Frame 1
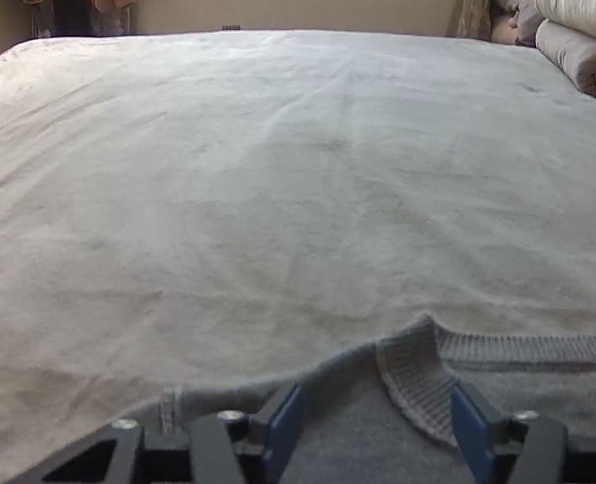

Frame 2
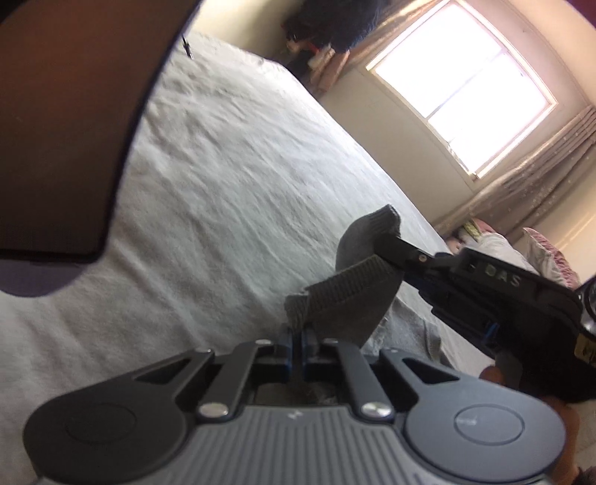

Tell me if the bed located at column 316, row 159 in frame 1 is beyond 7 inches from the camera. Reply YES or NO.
YES
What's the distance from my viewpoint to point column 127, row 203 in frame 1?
~13.7 inches
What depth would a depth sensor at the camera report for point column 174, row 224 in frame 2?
~6.6 inches
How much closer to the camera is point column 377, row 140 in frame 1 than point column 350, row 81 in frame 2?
61.6 inches
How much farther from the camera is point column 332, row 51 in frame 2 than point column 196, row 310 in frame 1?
59.3 inches
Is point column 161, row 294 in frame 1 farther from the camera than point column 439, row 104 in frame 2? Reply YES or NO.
NO
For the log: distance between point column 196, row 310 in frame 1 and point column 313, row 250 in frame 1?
~3.2 inches
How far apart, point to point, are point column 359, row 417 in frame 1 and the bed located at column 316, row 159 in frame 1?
~10.6 inches
